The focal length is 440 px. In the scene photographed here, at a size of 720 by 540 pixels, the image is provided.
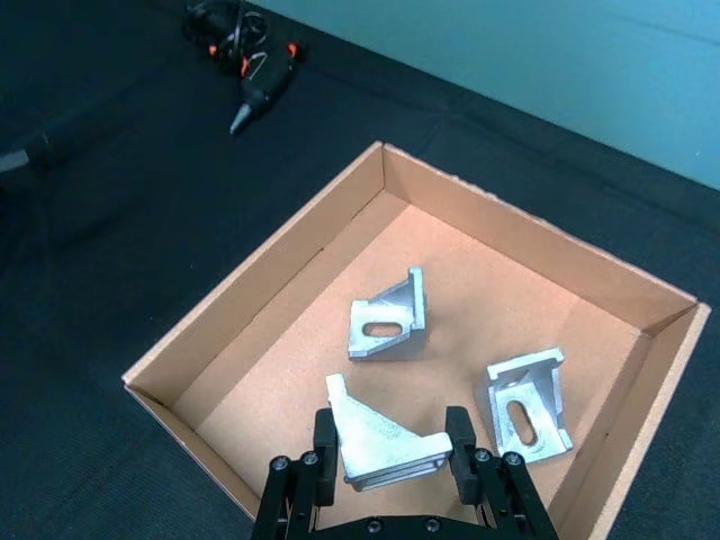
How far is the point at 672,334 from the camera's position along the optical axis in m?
0.217

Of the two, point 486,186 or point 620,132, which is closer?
point 486,186

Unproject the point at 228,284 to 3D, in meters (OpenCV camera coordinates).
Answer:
(-0.068, 0.007, 0.232)

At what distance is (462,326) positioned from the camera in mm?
252

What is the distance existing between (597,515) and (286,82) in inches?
14.28

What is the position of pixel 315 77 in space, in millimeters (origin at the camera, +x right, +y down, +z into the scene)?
(-38, -170, 387)

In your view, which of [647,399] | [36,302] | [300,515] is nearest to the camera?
[300,515]

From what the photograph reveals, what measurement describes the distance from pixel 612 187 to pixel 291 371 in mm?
245

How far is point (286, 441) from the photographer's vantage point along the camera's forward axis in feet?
0.734

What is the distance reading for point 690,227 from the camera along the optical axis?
0.918ft

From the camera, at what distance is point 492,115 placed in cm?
34.5

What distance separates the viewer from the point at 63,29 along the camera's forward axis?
0.454m

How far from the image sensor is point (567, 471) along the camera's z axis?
20.9 centimetres

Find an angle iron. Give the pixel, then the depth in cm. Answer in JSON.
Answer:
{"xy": [381, 442], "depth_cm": 14.6}

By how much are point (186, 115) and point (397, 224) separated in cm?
21.2

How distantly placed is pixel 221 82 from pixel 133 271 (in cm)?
19.8

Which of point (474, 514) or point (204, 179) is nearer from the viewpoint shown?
point (474, 514)

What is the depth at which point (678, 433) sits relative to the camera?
21.7 centimetres
